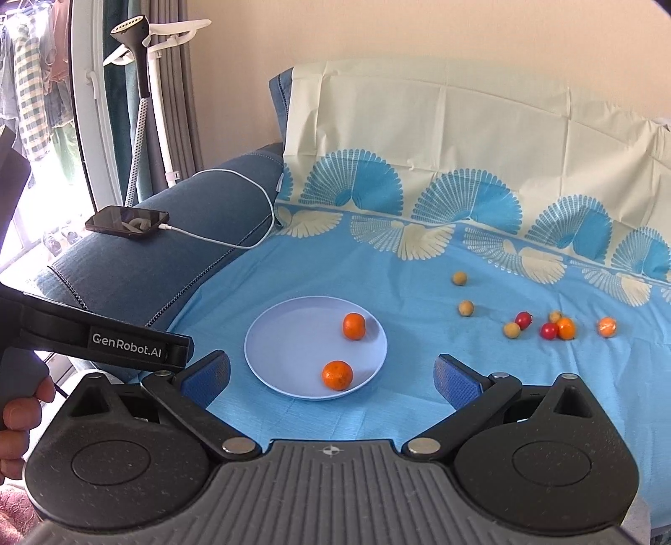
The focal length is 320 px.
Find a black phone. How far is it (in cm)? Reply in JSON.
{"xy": [128, 221], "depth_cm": 43.4}
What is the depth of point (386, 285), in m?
0.57
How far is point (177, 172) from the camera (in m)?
0.87
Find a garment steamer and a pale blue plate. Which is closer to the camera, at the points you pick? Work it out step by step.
Garment steamer: at (143, 84), depth: about 64.3 cm
Pale blue plate: at (294, 336), depth: about 46.4 cm
Depths: 46.4 < 64.3
Closer to the camera: pale blue plate
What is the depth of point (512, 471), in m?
0.04
